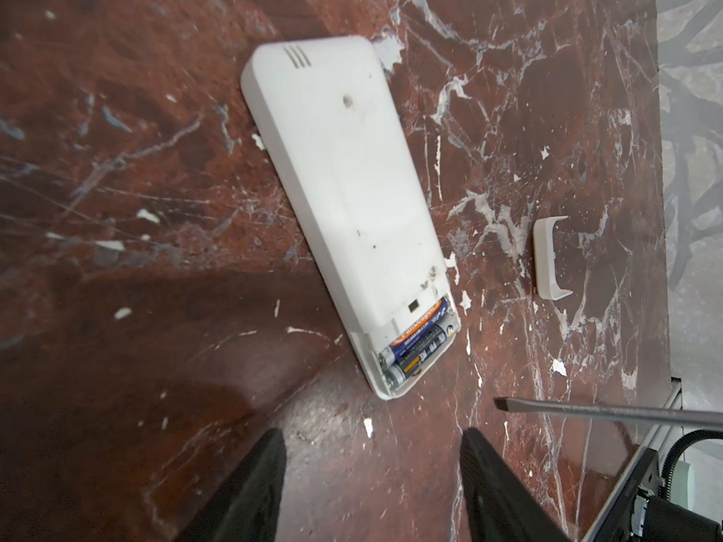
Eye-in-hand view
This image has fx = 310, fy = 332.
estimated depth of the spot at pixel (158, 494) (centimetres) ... 9.0
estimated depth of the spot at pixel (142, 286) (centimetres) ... 8.9
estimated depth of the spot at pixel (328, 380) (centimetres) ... 12.2
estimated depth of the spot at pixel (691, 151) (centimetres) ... 46.9
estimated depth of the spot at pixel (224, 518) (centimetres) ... 6.3
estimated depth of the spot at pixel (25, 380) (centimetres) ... 7.6
